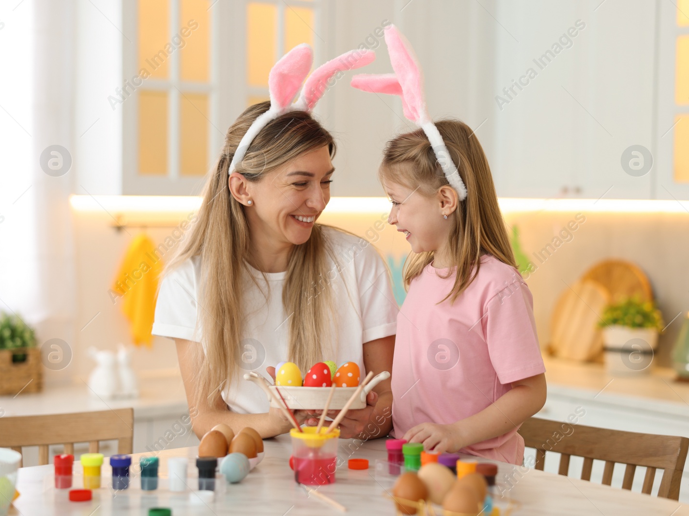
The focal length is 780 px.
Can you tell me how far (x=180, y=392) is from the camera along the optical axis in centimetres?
267

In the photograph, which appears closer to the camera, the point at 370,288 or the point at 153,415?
the point at 370,288

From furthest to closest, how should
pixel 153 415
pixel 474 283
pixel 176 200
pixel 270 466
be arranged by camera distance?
pixel 176 200 > pixel 153 415 > pixel 474 283 > pixel 270 466

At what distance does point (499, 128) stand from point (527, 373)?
6.99ft

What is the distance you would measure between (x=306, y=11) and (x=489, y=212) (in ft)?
5.14

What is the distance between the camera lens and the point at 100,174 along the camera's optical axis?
2661 mm

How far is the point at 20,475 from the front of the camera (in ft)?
4.04

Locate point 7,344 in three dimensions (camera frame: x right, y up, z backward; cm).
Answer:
(-109, -28, -251)

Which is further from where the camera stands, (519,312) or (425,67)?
(425,67)

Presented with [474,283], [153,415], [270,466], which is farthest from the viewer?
[153,415]

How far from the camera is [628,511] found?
3.49ft

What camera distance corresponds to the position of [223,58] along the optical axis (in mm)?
2698

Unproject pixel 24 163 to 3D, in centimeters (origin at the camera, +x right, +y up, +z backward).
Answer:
(-108, 32, -262)

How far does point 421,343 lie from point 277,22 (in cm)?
164

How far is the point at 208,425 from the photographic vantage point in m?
1.57

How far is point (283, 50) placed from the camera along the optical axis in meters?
2.82

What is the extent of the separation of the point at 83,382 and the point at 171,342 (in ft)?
1.28

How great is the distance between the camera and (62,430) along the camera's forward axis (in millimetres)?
1513

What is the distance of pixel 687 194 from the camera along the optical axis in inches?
107

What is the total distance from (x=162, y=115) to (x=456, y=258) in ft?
4.65

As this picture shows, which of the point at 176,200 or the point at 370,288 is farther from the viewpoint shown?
the point at 176,200

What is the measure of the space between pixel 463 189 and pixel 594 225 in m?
1.87

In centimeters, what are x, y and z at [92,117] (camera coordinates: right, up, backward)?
(-87, 48, -268)
